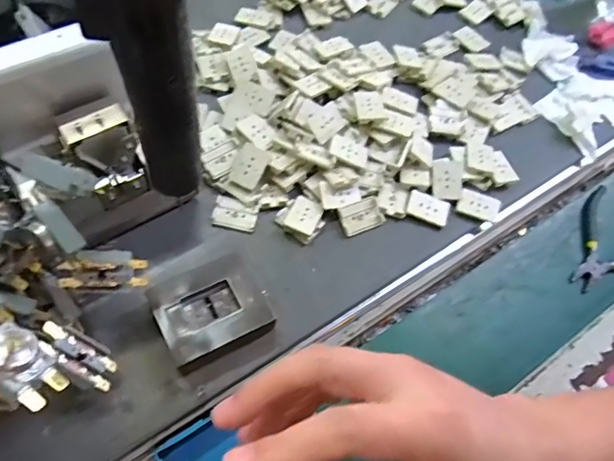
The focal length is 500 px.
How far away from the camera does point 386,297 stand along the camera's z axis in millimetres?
460

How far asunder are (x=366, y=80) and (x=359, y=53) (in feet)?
0.170

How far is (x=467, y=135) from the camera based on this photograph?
0.507 metres

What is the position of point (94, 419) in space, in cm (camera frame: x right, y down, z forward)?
(-15.1, 13.4, 35.4)

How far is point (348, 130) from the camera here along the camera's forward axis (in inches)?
18.82

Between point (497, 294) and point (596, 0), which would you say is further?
point (596, 0)

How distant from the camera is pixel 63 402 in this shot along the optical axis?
0.349m

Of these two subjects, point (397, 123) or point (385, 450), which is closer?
point (385, 450)

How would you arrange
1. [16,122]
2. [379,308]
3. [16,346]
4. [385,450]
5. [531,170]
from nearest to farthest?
[385,450] < [16,346] < [16,122] < [379,308] < [531,170]

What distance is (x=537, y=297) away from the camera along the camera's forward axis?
485 millimetres

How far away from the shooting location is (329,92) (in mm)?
504

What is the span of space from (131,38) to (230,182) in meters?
0.235

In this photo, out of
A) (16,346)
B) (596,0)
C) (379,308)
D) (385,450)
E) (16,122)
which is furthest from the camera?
(596,0)

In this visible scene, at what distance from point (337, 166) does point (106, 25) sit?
0.905 ft

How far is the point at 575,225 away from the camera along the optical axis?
1.739 feet

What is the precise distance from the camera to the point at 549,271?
1.643ft

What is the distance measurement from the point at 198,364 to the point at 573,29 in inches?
23.92

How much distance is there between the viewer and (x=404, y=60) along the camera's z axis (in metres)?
0.526

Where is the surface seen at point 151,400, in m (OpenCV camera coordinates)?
(-0.113, 0.123, 0.363)

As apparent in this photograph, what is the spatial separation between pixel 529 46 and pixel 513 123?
10.6 centimetres

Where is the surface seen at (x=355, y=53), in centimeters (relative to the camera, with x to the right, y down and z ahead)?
(5.1, -18.5, 52.7)

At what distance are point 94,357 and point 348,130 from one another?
0.293 meters

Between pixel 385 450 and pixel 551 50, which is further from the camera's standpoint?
pixel 551 50
